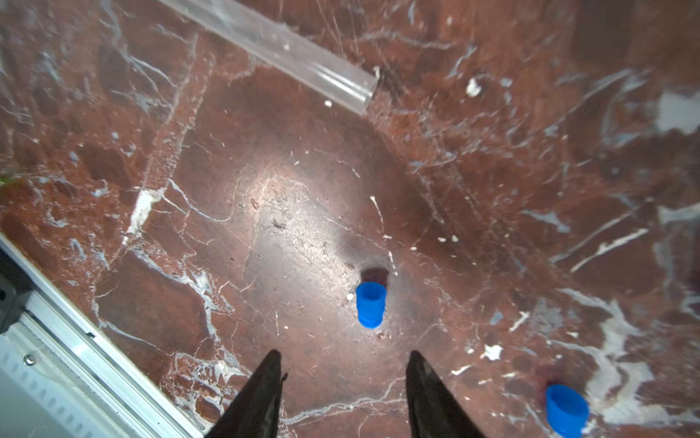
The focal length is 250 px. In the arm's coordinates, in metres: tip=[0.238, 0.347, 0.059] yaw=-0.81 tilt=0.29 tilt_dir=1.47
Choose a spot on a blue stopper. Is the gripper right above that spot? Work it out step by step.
Blue stopper: pixel (370, 291)
Where the gripper would land: (356, 305)
Error right in the picture ~ 0.007 m
Error up in the picture ~ 0.006 m
Picture right, in the arm's axes = (cos(yaw), sin(yaw)) = (cos(-0.81), sin(-0.81)) = (0.689, -0.724)
Picture up, in the arm's axes = (-sin(yaw), cos(yaw)) = (0.724, 0.689)
Move = error right * picture right + error up * picture up = 0.007 * (0.689, -0.724) + 0.006 * (0.724, 0.689) = (0.009, -0.001) m
Goal = tip + move = (0.238, 0.347) + (0.009, -0.001) = (0.247, 0.346) m
Distance to move = sqrt(0.009**2 + (-0.001)**2) = 0.009 m
Lined up (within 0.02 m)? 0.009 < 0.02, so yes
